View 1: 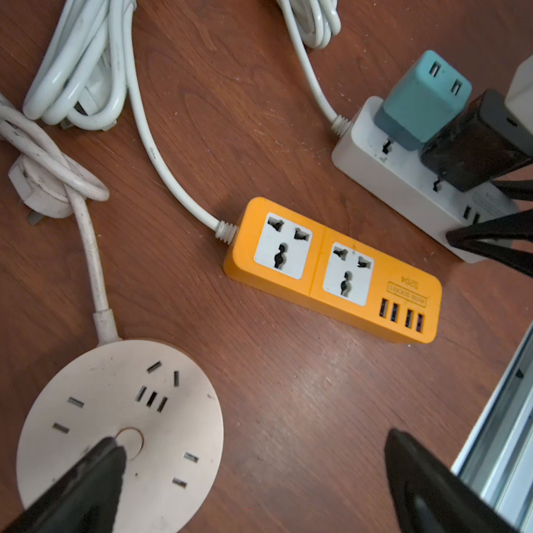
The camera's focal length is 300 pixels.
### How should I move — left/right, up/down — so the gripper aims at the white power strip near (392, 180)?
Shift it 10.4cm right and 4.2cm up.

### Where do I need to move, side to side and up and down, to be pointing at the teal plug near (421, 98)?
Move 10.6cm right and 9.5cm up.

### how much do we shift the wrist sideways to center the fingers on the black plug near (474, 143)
Estimate: 14.5cm right.

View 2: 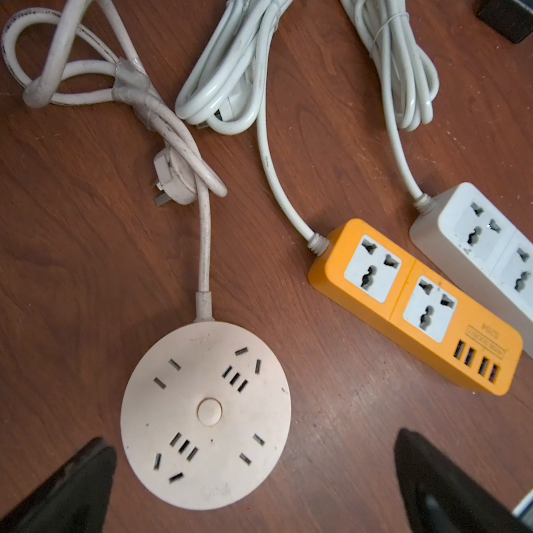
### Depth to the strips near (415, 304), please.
The depth is 20.7cm.

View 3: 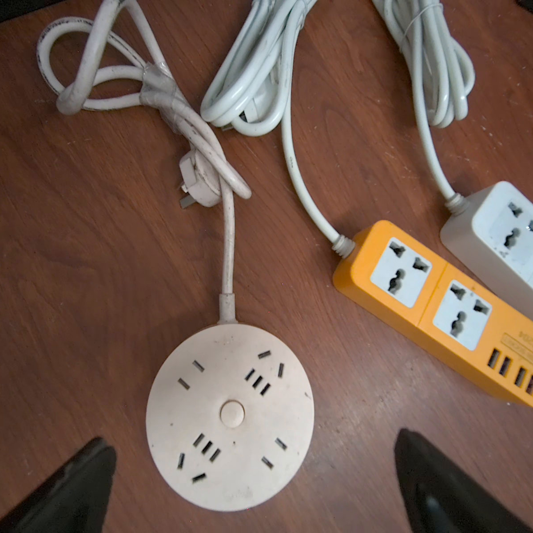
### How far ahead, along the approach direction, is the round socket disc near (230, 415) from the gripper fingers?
6.0cm ahead.

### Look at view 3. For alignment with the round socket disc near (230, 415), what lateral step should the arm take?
Looks like 1.7cm left.

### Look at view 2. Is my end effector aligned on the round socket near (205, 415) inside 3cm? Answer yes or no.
No.

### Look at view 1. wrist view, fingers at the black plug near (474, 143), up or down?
Up, in the image.

